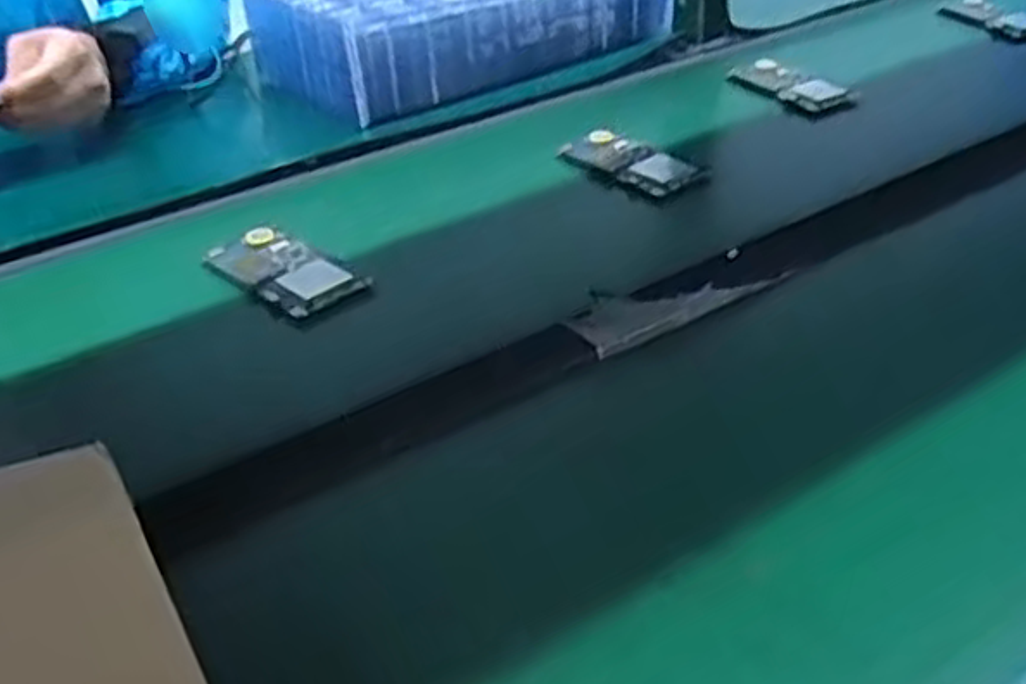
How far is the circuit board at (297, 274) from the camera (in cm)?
72.6
